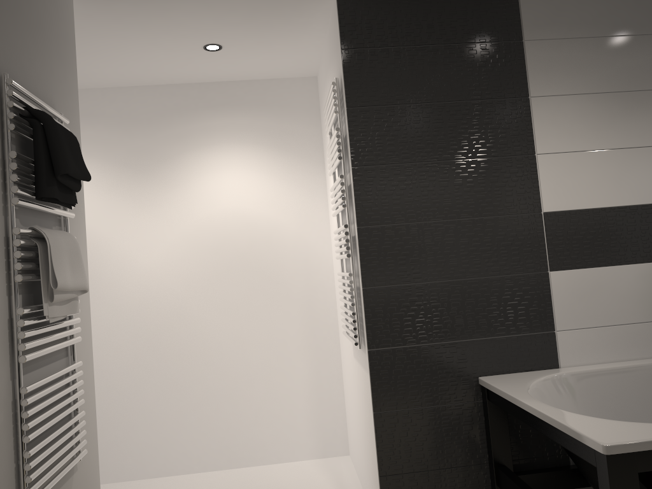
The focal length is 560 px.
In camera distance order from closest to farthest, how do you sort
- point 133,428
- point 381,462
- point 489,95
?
point 381,462
point 489,95
point 133,428

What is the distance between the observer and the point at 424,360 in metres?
2.58

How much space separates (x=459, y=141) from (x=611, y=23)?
99 centimetres

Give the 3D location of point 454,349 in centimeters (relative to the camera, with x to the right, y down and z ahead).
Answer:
(59, 57, 259)

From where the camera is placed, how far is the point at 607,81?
2.76m

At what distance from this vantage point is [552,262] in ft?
8.74

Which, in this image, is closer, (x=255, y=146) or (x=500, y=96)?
(x=500, y=96)

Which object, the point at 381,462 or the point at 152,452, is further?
the point at 152,452

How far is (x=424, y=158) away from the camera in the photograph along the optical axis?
2.65 m

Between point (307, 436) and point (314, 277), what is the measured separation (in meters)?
1.03

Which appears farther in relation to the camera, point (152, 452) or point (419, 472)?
point (152, 452)

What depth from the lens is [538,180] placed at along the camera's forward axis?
2695mm

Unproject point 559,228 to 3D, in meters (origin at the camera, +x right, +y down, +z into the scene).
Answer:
(1.11, 0.01, 2.68)

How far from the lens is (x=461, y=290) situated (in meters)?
2.62

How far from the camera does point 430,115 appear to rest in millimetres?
2665

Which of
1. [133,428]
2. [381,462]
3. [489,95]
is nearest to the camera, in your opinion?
[381,462]

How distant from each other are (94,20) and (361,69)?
52.3 inches

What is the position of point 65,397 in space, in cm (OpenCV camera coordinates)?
(-93, 62, 202)

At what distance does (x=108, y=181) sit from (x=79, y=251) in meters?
1.80

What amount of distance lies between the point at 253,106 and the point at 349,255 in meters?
1.61

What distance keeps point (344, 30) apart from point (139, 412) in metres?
2.63

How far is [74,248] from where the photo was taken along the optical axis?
1.97 meters

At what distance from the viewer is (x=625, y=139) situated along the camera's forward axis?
9.00 feet
